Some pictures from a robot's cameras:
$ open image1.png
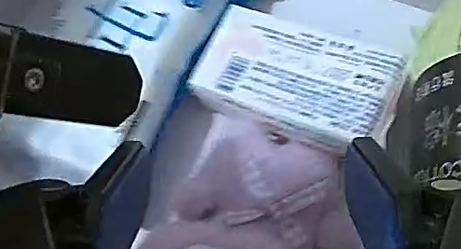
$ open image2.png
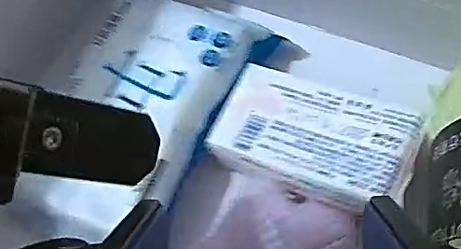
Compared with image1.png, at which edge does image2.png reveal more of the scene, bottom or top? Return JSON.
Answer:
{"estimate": "top"}
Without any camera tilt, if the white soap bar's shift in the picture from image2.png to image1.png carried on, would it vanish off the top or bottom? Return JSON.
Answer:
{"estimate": "top"}
